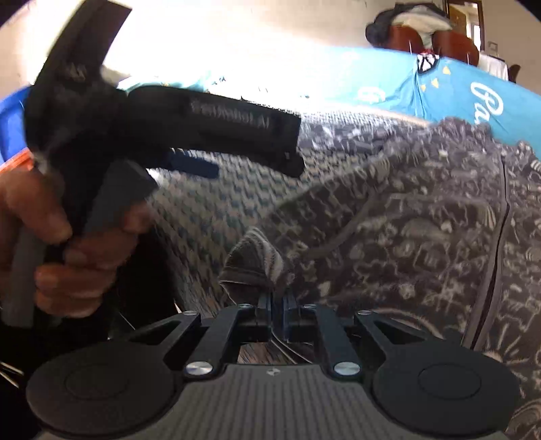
> closer one? the spot at (407, 223) / the spot at (138, 91)
Use a full sentence.
Between the spot at (407, 223) and the spot at (138, 91), the one that comes first in depth is the spot at (138, 91).
> I'm trying to tell which is farther from the camera, the spot at (395, 194) or the spot at (445, 350). Use a full sentence.
Depth comparison of the spot at (395, 194) and the spot at (445, 350): the farther is the spot at (395, 194).
> Between the spot at (470, 267) and the spot at (220, 51), what's closest to the camera? Use a full sentence.
Looking at the spot at (470, 267) and the spot at (220, 51), the camera sits closer to the spot at (470, 267).
> the depth at the spot at (160, 374)? Use a full sentence.
The distance from the camera to the spot at (160, 374) is 51 millimeters.
> The spot at (407, 223) from the spot at (138, 91), distance? Use a full sentence.
Going straight from the spot at (407, 223) to the spot at (138, 91) covers 201 millimeters.
